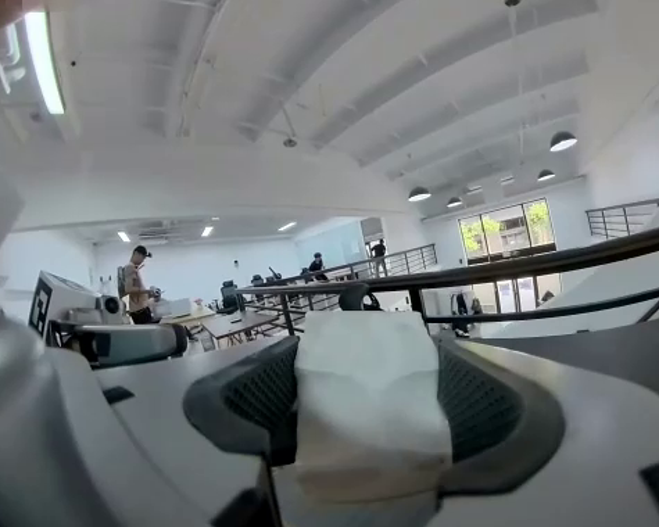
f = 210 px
- What depth does the camera see the point at <206, 174> at? Roughly is fine. Say it as you would aloud.
- ten feet
- What depth does the camera see the point at <471, 193> at? Roughly is fine. Say it as you would aloud.
- nineteen feet
- What depth does the camera see the point at <422, 139> at? Roughly is fine. Say it as you would aloud.
- fourteen feet
- What depth does the camera see the point at <264, 74> at? Roughly is fine. Say it as you would aloud.
- seven feet
